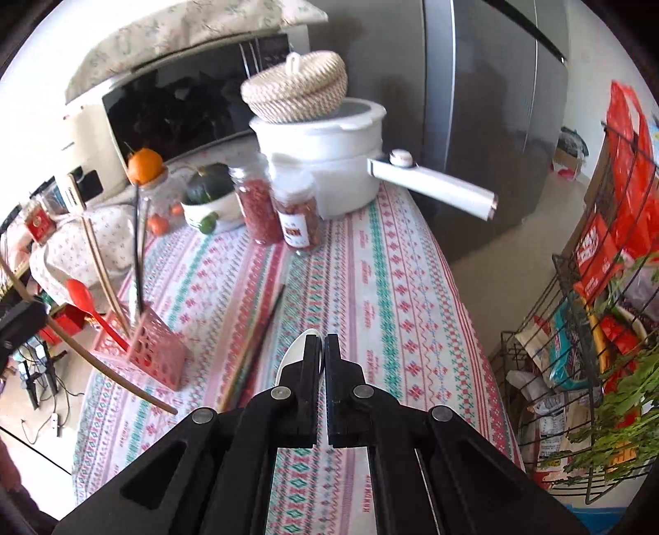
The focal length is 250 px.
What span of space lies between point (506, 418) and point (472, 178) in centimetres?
50.9

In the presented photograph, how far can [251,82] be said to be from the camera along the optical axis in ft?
0.966

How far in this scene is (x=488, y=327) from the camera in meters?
0.591

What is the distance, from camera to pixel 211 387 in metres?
0.264

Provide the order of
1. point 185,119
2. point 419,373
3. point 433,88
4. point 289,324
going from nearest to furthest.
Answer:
1. point 419,373
2. point 289,324
3. point 433,88
4. point 185,119

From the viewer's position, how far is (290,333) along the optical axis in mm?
307

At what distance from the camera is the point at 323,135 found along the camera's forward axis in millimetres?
315

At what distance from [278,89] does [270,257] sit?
0.257 m

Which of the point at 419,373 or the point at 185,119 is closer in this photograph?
the point at 419,373

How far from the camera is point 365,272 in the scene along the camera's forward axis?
14.18 inches

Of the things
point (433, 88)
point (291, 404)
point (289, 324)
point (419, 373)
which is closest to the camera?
point (291, 404)

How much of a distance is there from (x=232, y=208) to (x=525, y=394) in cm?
56.4

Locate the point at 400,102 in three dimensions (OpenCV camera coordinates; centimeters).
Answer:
(17.1, -38.5, 43.8)

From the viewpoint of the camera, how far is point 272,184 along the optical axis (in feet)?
1.050

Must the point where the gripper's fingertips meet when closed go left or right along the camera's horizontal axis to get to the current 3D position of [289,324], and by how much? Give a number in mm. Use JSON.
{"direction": "left", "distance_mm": 42}

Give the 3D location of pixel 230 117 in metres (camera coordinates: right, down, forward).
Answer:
(-0.216, -0.376, 0.478)

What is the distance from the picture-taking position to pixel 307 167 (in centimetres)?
35.4

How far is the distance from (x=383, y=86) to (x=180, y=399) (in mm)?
702

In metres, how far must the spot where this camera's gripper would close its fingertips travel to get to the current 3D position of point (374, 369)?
0.160

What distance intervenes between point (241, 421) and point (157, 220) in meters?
0.547

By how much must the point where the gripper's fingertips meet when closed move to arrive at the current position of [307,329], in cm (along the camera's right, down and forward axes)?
(-2.0, 2.7, 17.9)

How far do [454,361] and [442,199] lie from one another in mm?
228

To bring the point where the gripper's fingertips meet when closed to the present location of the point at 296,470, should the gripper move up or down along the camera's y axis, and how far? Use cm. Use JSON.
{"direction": "down", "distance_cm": 15.4}

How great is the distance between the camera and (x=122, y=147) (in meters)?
0.382

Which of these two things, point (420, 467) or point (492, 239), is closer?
point (420, 467)

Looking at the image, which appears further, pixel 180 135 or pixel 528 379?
pixel 180 135

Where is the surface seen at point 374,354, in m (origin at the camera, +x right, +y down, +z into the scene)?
(0.060, 0.087, 0.277)
